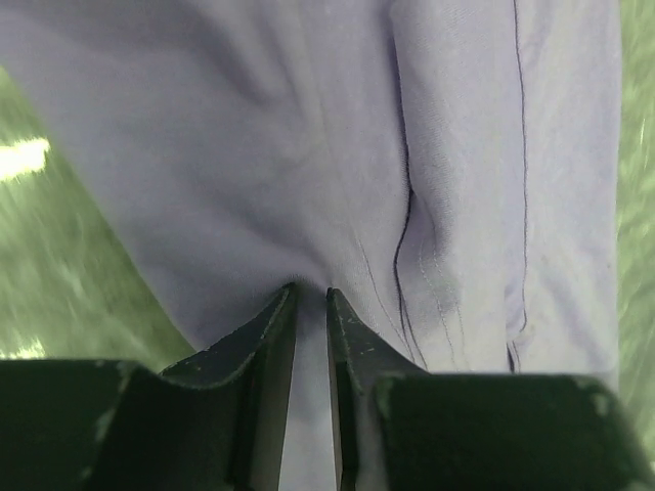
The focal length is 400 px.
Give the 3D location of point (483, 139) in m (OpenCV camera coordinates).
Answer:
(0.065, -0.045, 0.165)

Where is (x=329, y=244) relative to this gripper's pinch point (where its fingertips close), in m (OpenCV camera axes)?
(0.007, -0.019, 0.002)

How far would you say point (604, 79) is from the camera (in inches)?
8.02

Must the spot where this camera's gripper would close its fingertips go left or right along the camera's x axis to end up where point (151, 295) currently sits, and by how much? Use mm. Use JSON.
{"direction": "left", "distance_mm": 51}

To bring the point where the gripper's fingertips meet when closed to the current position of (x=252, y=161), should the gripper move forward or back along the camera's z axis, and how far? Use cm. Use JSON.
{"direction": "back", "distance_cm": 1.8}

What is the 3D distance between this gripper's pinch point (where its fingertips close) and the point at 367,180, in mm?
50

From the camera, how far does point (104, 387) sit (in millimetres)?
33

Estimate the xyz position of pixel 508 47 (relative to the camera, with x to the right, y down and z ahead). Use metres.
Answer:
(0.078, -0.086, 0.169)

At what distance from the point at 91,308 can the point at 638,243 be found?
0.33 meters

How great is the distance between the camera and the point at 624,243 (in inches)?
10.62

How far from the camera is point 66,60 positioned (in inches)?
4.10

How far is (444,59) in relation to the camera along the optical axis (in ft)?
0.48

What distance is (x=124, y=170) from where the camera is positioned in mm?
116

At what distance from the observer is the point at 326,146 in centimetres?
14.4

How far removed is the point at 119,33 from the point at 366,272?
0.377ft

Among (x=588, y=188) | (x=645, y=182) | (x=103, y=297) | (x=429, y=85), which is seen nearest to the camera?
(x=103, y=297)

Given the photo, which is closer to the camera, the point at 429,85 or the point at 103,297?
the point at 103,297

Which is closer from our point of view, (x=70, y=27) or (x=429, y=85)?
(x=70, y=27)

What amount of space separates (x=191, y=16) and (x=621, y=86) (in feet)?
0.72

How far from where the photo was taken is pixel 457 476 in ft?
0.09

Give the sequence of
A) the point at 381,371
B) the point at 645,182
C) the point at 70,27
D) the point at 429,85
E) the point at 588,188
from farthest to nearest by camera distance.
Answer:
the point at 645,182 → the point at 588,188 → the point at 429,85 → the point at 70,27 → the point at 381,371

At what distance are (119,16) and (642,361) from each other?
1.405 ft

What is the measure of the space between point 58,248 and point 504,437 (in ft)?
0.41

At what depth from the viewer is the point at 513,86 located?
178 millimetres

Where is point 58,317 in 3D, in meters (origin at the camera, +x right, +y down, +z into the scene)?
(-0.081, 0.021, 0.120)

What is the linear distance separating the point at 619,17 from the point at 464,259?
0.15 meters
